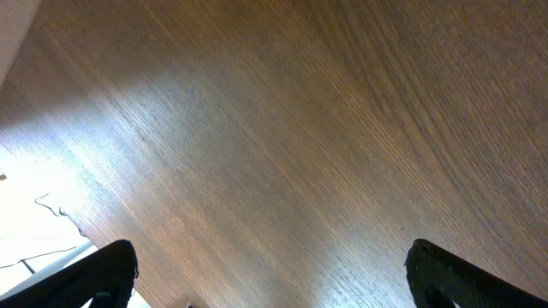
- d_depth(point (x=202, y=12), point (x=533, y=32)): 0.053 m
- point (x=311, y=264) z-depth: 0.280 m
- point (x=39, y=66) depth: 0.300 m
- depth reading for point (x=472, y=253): 0.233 m
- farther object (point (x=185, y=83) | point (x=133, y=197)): Point (x=133, y=197)
